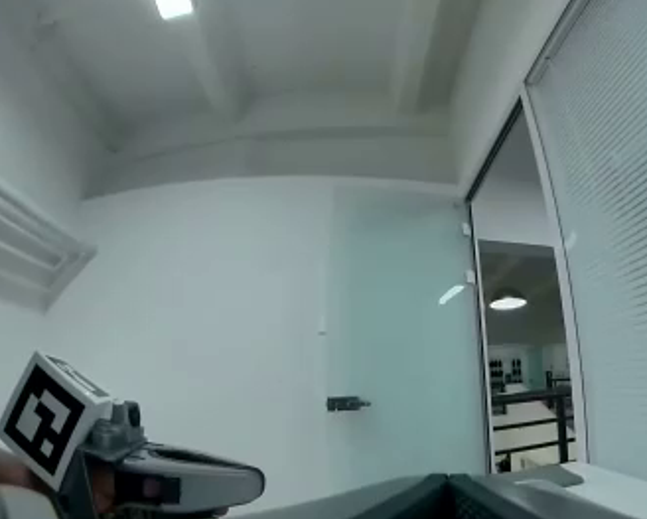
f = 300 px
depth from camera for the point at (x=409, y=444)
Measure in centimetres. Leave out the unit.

130.9

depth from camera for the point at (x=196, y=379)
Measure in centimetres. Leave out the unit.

168.6

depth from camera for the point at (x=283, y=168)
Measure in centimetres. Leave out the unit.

219.6

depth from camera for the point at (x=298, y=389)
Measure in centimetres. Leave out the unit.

154.7

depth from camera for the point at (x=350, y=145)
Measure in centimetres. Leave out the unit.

222.0

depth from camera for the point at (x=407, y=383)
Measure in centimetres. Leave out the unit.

144.1

